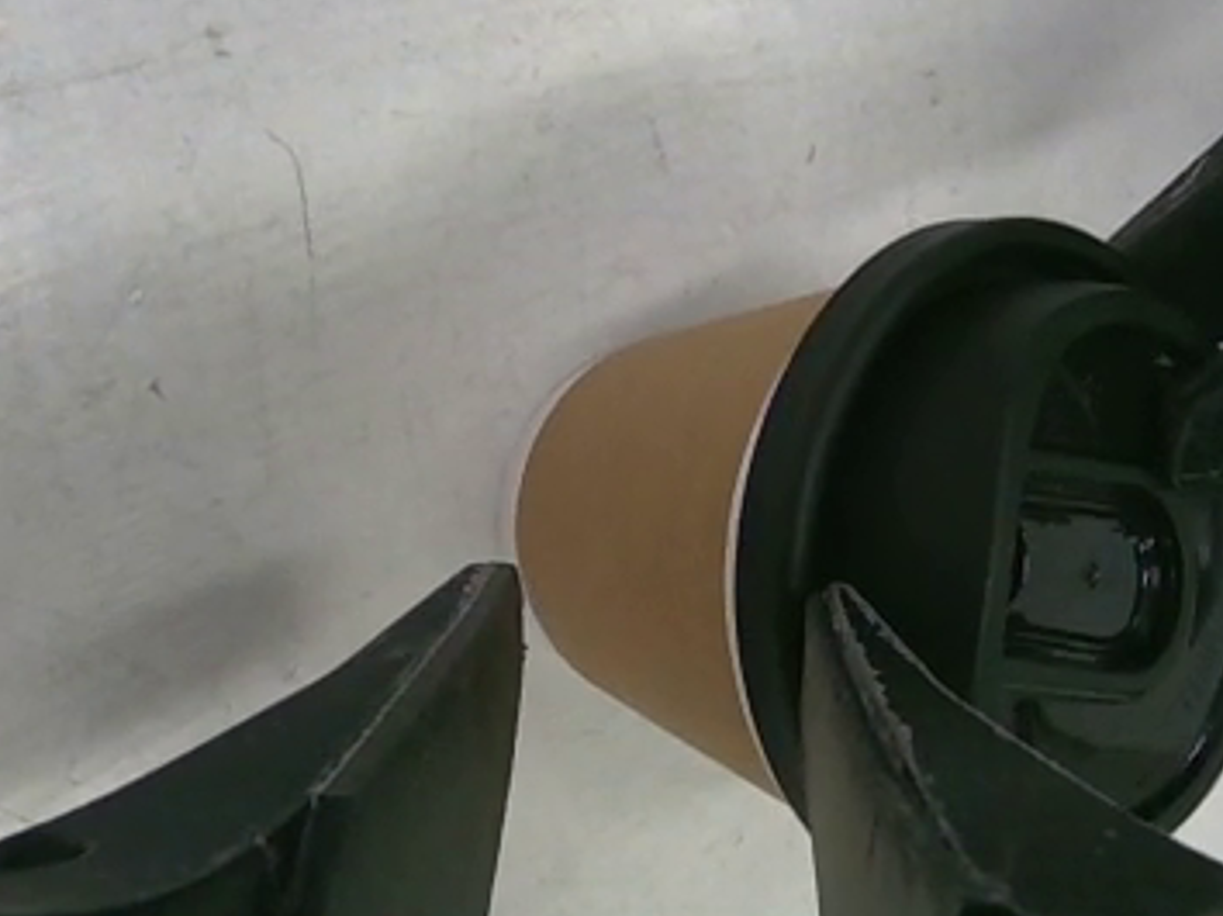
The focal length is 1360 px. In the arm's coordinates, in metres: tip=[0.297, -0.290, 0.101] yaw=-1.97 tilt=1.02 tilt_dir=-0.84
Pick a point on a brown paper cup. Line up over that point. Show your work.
Brown paper cup: at (633, 468)
Where the gripper would land: (366, 550)
Gap right in the picture ≈ 0.019 m
Gap up in the picture ≈ 0.014 m
Picture right, in the arm's axes = (cos(yaw), sin(yaw)) = (cos(-1.97), sin(-1.97)) = (-0.389, -0.921)
Picture up, in the arm's axes = (-sin(yaw), cos(yaw)) = (0.921, -0.389)
Move = gap right × picture right + gap up × picture up = 0.019 × (-0.389, -0.921) + 0.014 × (0.921, -0.389) = (0.006, -0.023) m
New position = tip + move = (0.297, -0.290) + (0.006, -0.023) = (0.303, -0.313) m
Length of the move = √(0.006² + (-0.023)²) = 0.024 m
Lined up already (within 0.02 m)? 0.024 ≥ 0.02, so no
